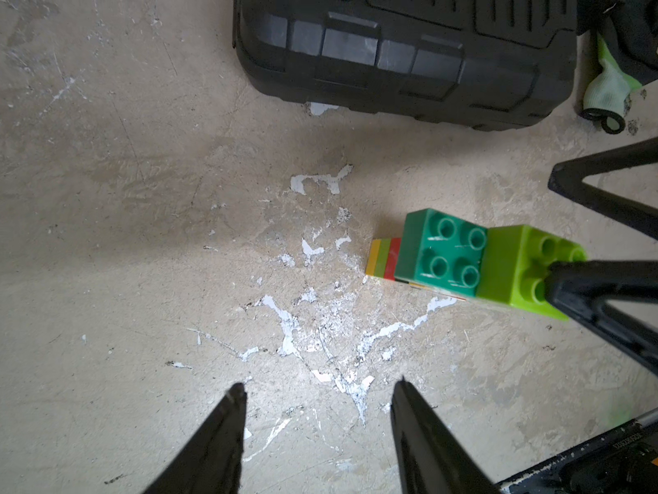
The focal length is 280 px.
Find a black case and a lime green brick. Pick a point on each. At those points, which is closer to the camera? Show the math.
Black case: pixel (469, 62), depth ≈ 20.1 cm
Lime green brick: pixel (522, 251), depth ≈ 11.1 cm
Comparison: 11.1 < 20.1
Closer to the camera: lime green brick
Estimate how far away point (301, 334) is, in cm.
24.2
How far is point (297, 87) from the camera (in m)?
0.207
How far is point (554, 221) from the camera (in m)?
0.315
